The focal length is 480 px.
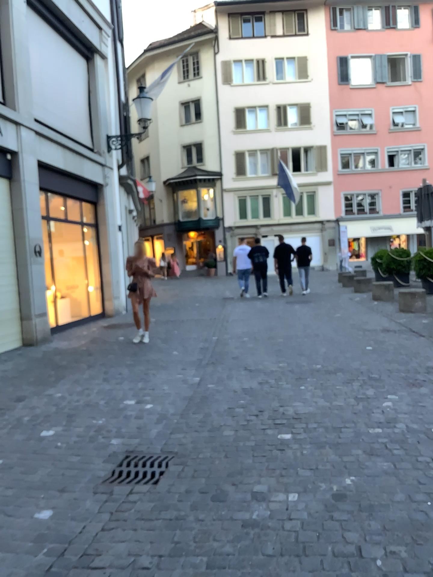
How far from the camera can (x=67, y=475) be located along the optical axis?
3088 mm

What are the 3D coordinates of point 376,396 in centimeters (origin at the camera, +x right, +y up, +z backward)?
(140, -100, -421)

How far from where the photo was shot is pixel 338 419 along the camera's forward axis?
373cm

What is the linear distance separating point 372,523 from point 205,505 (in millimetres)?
851

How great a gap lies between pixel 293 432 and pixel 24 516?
1.85 meters

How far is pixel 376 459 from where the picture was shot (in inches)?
118

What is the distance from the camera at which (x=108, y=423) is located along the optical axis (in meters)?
4.01

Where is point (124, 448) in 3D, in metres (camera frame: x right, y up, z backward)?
(-0.66, -1.20, -3.49)

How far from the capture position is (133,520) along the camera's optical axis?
2494 mm

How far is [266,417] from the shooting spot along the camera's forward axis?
3908 millimetres

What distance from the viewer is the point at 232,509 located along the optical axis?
8.25 feet

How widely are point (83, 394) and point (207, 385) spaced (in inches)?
48.9

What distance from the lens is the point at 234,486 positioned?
2.76 metres

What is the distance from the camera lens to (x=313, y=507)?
2475 millimetres

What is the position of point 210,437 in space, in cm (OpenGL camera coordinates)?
(-4, -115, -358)
